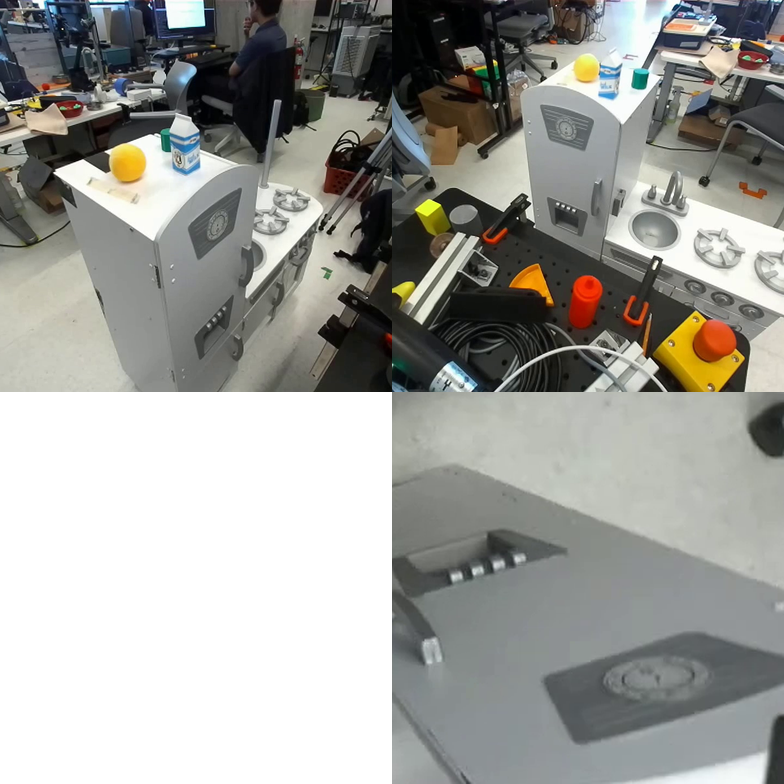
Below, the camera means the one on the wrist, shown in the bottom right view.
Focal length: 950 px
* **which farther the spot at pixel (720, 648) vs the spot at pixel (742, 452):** The spot at pixel (742, 452).
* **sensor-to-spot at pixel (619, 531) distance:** 84.7 cm.
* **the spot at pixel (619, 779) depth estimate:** 47.3 cm.
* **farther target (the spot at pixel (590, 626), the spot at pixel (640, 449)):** The spot at pixel (640, 449).
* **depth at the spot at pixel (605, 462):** 141.5 cm.
